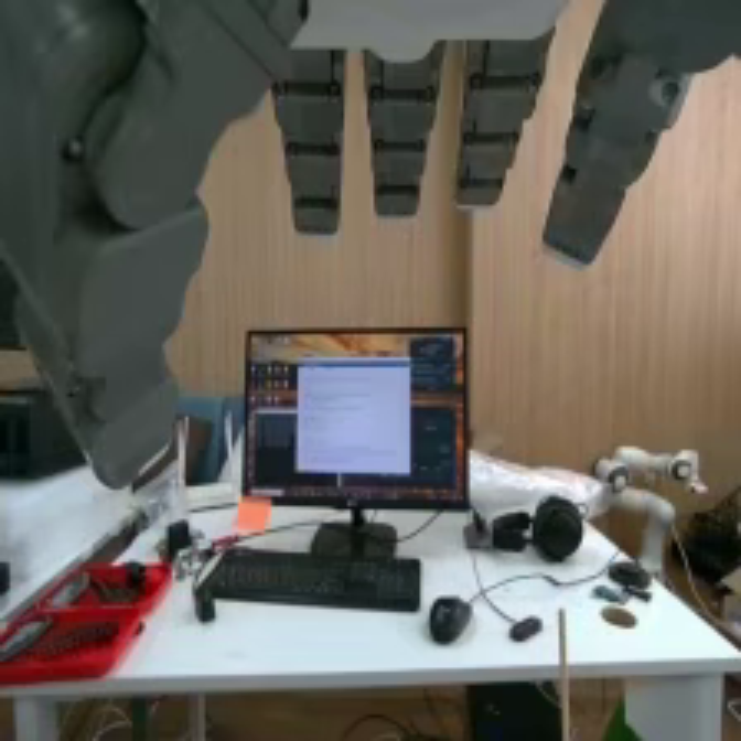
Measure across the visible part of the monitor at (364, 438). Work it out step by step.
Actual span ≈ 52.2 cm
Edges: (245, 441), (463, 437)
Span in pixels = √((463 − 245)² + (441 − 437)²) = 218 px
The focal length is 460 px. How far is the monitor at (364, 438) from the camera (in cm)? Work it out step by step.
Distance = focal length × actual span ÷ span in pixels = 460 × 52.2 ÷ 218 = 110.1 cm
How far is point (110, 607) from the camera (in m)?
0.80
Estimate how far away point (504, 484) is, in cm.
110.3
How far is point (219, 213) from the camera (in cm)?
273.1
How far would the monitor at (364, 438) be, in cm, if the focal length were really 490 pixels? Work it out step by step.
Distance = focal length × actual span ÷ span in pixels = 490 × 52.2 ÷ 218 = 117.3 cm
